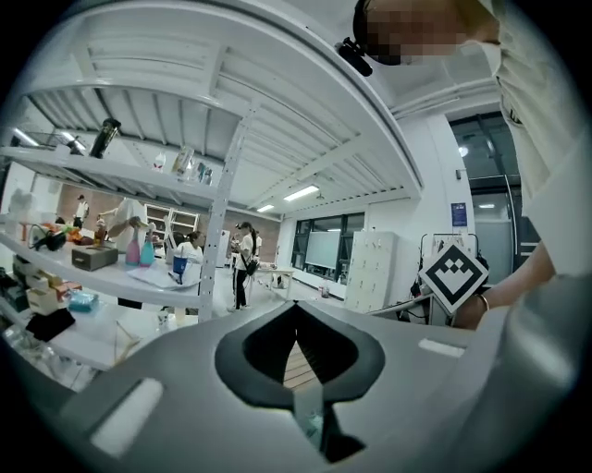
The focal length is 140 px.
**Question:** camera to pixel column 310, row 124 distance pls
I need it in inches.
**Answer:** 62.9 inches

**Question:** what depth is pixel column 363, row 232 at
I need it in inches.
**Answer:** 117.6 inches

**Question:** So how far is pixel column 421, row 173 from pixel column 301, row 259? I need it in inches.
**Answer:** 176.6 inches

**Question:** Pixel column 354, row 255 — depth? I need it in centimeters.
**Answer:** 303.4 centimeters

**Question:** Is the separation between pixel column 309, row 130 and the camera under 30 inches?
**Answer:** No

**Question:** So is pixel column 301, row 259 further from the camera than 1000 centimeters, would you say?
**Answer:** No

